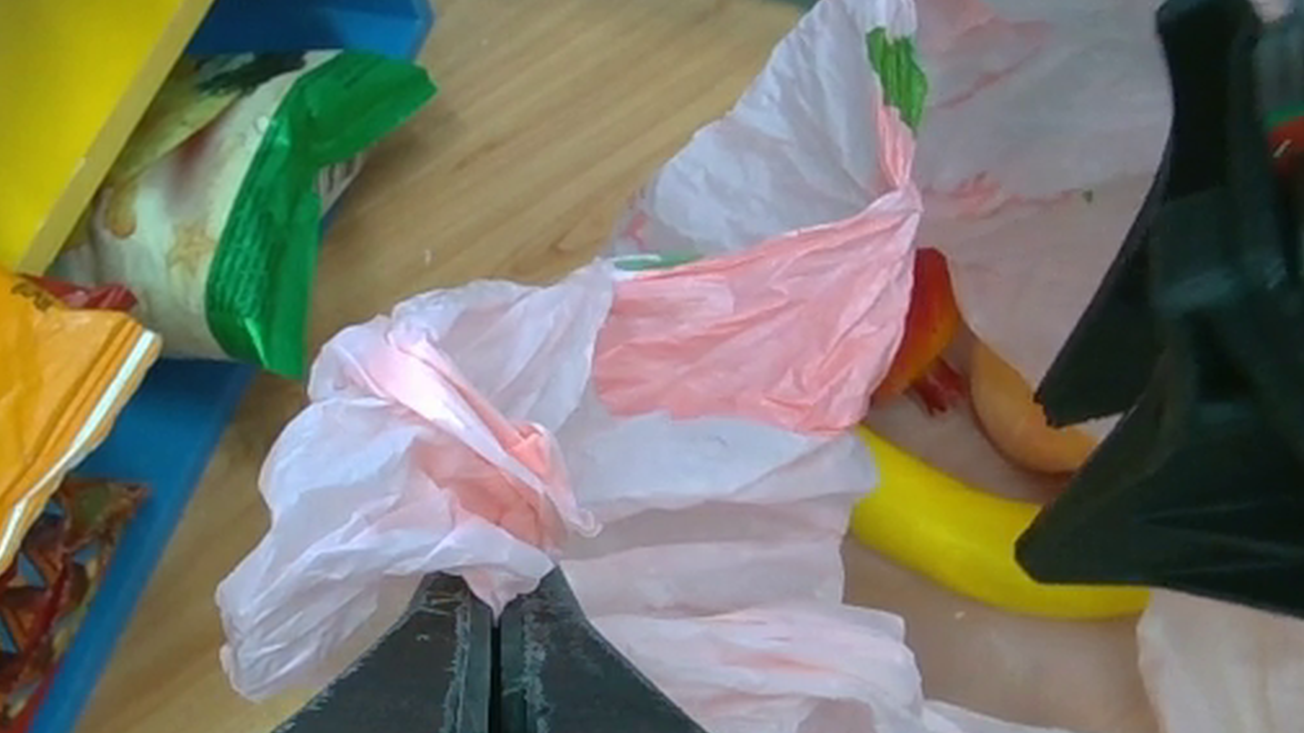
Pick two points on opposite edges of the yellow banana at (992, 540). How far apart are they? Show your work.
Real size ≈ 3.5 cm
Endpoints: (968, 595), (1012, 498)
Apparent size = √((1012 - 968)² + (595 - 498)²) = 107 px
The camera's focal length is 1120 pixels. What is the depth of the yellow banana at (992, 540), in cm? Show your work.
Depth = focal length · real size / apparent size = 1120 · 3.5 / 107 = 36.6 cm
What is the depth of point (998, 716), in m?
0.358
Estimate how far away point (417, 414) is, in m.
0.112
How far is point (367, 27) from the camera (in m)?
0.548
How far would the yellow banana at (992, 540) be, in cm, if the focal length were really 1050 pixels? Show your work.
Depth = focal length · real size / apparent size = 1050 · 3.5 / 107 = 34.3 cm
